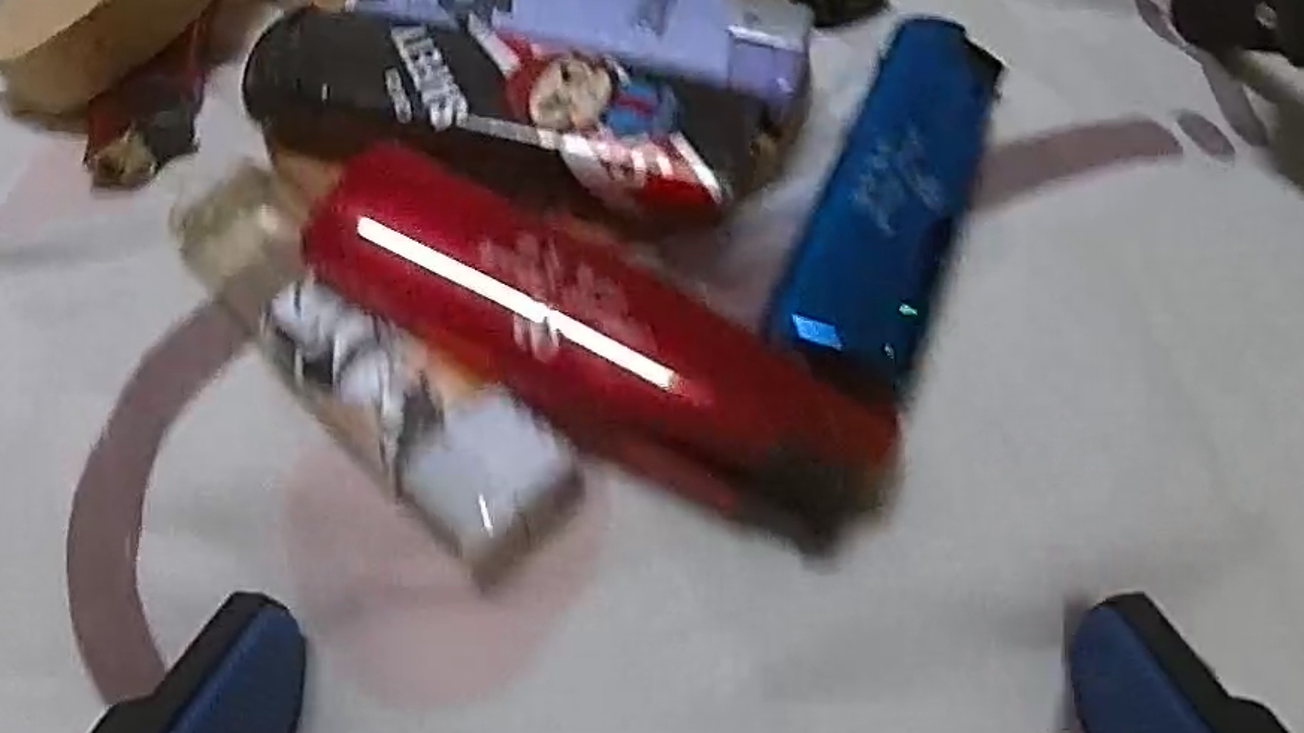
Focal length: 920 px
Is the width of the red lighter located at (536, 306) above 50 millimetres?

Nope.

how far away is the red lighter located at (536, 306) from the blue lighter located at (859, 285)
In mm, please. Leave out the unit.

44

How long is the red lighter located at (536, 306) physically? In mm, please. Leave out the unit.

80

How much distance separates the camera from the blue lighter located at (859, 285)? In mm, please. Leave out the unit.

124

